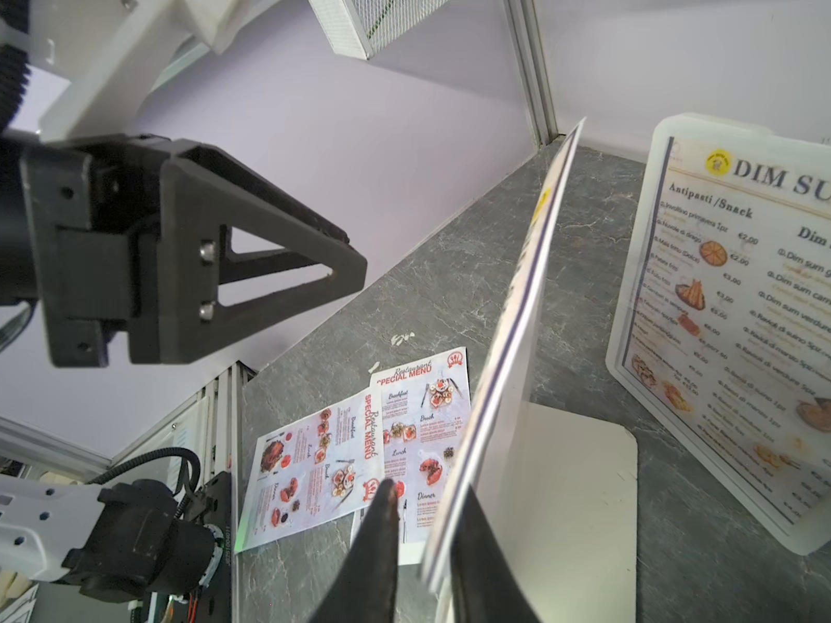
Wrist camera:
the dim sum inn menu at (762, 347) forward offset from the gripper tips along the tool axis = 106 mm
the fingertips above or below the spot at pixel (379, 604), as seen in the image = above
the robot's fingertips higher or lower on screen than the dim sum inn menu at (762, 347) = lower
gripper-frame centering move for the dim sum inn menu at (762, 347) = right: 193 mm, down: 22 mm
